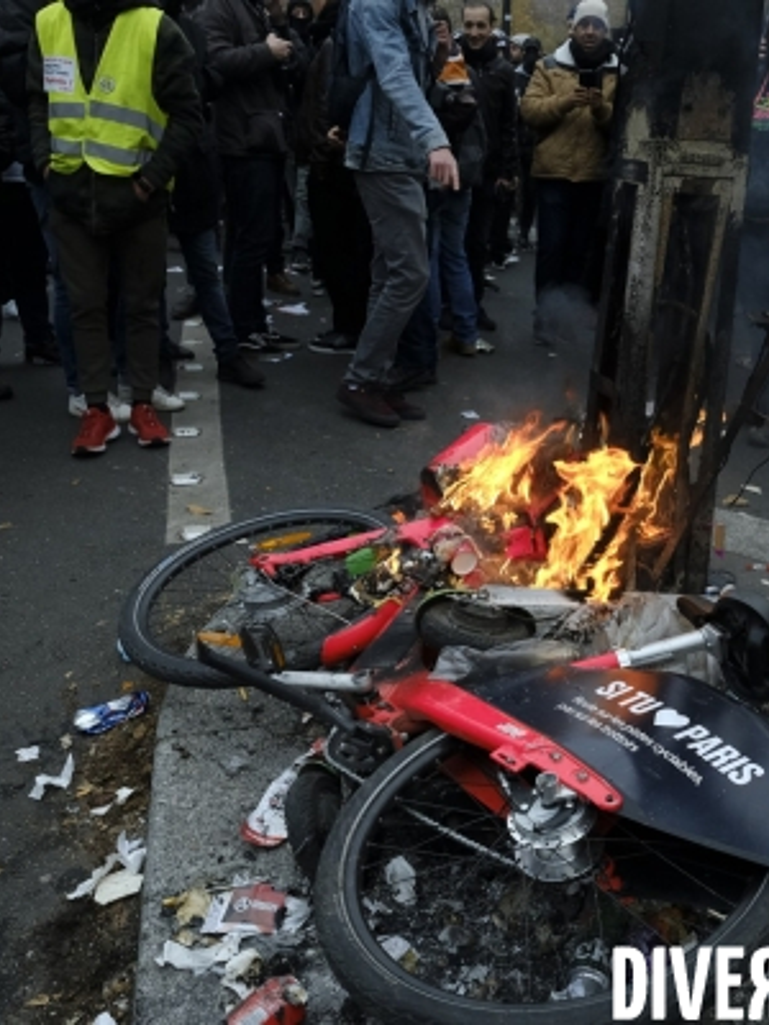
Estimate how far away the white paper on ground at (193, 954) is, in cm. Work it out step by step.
Opposite edges: (154, 959), (239, 951)
Real size ≈ 20.0 cm
Apparent size = √((239 − 154)² + (959 − 951)²) = 85 px
Focal length ≈ 1050 px
Distance = focal length × real size / apparent size = 1050 × 20.0 / 85 = 247.1 cm
